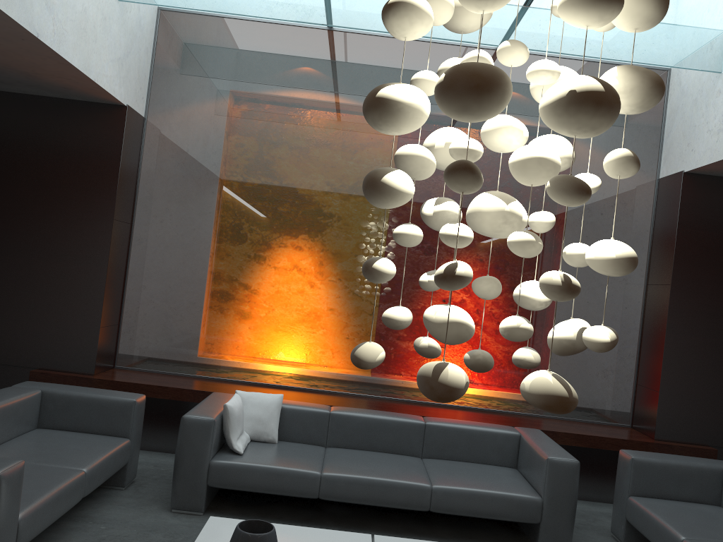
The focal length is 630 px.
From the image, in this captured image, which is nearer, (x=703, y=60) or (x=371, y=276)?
(x=371, y=276)

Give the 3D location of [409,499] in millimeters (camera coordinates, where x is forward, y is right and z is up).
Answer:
(4213, 325, -1537)

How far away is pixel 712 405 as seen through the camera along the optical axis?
218 inches

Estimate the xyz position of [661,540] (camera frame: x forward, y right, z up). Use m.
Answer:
(3.99, 1.91, -1.71)

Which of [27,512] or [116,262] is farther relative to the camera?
[116,262]

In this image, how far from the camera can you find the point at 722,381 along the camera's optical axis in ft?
18.2

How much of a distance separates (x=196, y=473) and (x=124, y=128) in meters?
3.10

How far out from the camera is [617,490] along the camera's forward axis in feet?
15.4

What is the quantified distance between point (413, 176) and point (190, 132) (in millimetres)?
4899

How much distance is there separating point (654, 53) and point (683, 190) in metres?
1.24

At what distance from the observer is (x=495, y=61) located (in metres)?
6.06

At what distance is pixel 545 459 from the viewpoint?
14.0 ft

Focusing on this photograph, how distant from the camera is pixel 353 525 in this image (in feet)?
14.3

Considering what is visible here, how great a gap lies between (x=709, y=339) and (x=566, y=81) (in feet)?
17.0

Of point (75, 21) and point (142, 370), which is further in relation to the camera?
point (142, 370)

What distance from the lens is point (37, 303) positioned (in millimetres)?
5501

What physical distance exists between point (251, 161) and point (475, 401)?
3.16 m

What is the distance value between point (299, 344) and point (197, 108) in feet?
8.12

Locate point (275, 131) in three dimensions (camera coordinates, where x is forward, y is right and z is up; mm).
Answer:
(6027, -826, 1342)

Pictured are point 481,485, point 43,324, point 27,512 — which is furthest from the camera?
point 43,324

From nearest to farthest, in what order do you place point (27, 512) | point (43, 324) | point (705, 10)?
point (27, 512), point (705, 10), point (43, 324)

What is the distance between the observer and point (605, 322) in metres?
6.03

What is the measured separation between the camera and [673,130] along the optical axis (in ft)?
19.3
